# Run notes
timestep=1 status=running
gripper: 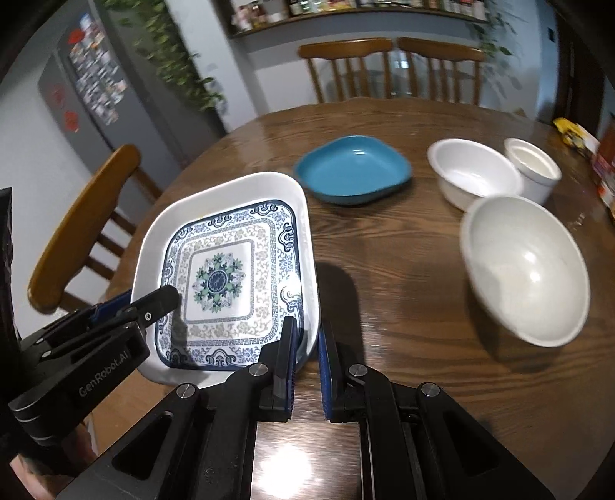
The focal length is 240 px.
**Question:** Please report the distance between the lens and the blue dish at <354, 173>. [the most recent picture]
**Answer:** About 28 centimetres

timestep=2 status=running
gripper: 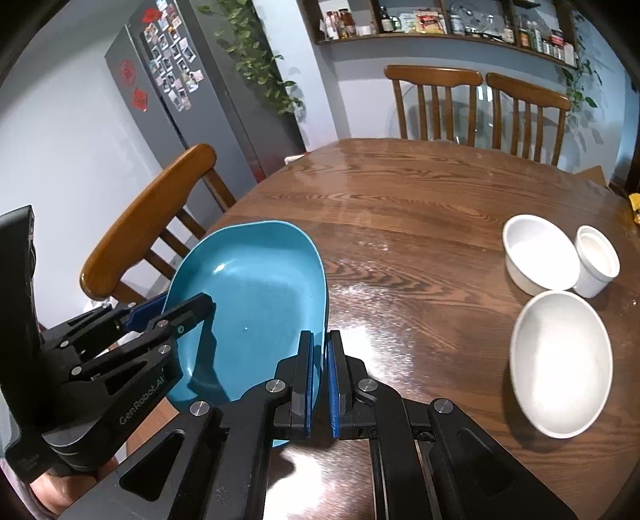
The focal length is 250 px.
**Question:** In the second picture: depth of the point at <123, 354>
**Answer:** About 9 centimetres

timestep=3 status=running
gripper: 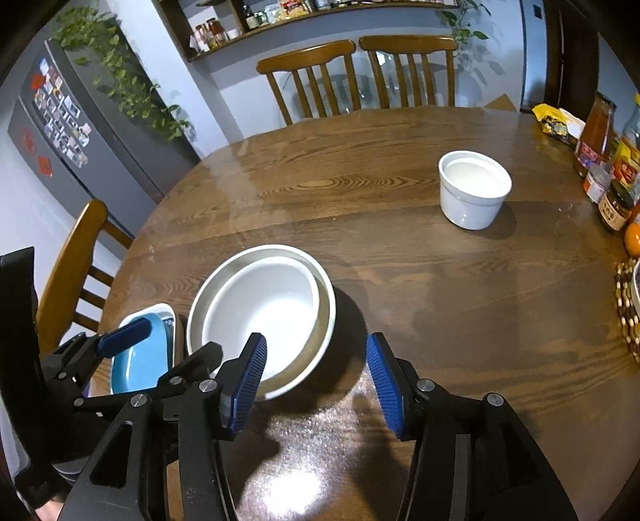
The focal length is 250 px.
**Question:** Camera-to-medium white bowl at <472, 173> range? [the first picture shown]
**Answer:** About 22 centimetres

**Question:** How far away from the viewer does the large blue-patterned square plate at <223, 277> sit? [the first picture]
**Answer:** About 16 centimetres

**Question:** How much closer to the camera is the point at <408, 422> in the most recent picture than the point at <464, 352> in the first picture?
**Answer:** 8 centimetres

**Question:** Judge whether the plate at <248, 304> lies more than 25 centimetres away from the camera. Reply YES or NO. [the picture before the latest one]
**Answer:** NO

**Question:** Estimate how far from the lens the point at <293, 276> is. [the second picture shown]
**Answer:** About 15 centimetres

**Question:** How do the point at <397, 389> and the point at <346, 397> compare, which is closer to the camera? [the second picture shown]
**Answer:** The point at <346, 397>

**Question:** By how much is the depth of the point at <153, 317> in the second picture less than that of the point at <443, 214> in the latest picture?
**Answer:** 11 centimetres

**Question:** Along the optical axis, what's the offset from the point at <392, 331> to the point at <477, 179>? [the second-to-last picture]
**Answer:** About 11 centimetres

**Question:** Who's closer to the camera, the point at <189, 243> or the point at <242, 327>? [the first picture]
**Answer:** The point at <242, 327>

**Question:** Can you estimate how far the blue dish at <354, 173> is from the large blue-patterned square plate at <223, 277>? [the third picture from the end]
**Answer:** About 21 centimetres

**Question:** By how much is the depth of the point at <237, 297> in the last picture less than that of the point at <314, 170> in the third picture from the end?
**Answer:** 7 centimetres

